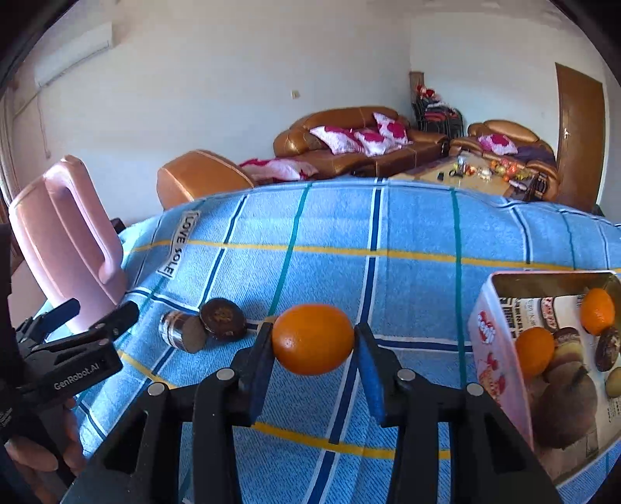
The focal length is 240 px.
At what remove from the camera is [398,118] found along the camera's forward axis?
2672mm

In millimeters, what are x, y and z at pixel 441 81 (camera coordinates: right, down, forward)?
(2098, -3032, 2560)

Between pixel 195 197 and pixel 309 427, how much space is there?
946 millimetres

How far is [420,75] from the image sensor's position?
107.74 inches

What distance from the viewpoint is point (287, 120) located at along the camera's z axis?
7.072 ft

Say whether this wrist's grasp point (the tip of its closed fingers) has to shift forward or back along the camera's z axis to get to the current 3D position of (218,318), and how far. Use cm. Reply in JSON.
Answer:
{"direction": "forward", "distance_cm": 4.6}

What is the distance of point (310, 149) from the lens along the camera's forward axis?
2.015 m

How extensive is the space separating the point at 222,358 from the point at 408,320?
0.147 metres

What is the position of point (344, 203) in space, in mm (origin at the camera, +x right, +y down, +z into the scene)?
(31, -63, 230)

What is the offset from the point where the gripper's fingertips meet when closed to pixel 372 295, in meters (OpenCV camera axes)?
(0.047, -0.013, 0.061)

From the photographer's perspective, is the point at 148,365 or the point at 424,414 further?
the point at 148,365

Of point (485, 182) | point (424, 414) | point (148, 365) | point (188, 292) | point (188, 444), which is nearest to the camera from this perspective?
point (424, 414)

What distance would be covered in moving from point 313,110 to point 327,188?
2.619 meters

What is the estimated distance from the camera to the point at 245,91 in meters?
1.749

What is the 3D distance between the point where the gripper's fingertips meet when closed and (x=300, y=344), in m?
0.029

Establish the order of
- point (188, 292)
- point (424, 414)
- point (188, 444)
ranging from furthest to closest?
point (188, 292)
point (188, 444)
point (424, 414)

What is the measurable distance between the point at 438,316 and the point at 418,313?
17mm

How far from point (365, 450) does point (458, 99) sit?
4341 mm

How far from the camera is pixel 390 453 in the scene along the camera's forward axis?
0.322 ft

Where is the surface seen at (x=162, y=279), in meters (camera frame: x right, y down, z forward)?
(-0.184, 0.015, 0.248)

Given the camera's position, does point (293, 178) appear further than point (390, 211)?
Yes

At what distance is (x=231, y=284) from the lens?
225 millimetres

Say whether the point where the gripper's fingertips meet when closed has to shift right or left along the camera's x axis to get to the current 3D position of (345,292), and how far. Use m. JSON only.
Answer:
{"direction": "right", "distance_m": 0.026}

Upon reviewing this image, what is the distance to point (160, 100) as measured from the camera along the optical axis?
1322 mm

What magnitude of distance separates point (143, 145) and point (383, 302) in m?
2.198

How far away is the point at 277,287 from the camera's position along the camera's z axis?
0.697ft
